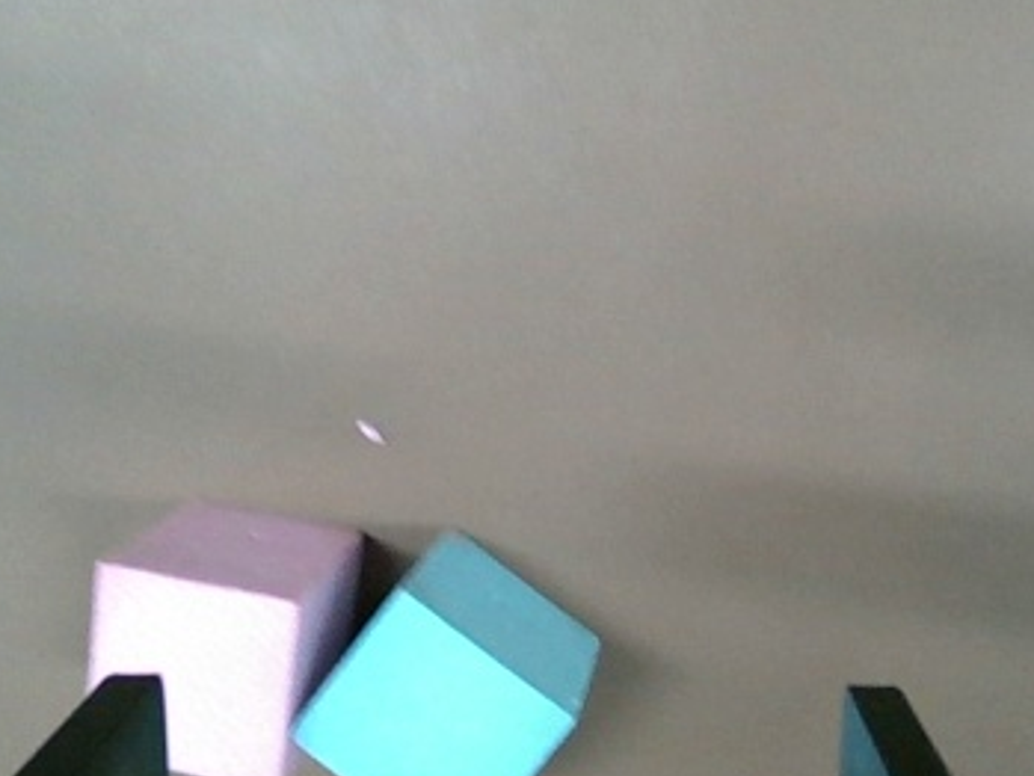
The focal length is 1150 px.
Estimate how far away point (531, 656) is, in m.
0.336
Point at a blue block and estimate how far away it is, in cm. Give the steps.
Position in the image: (448, 691)
Edge pixels: (366, 628), (544, 766)
Apparent span = sqrt((544 - 366)**2 + (766 - 628)**2) = 225 px
Actual span ~ 6.3 cm
Distance = focal length * actual span / apparent span = 1150 * 6.3 / 225 = 32.2 cm
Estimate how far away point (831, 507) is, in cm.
36.0
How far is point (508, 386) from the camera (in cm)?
36.6
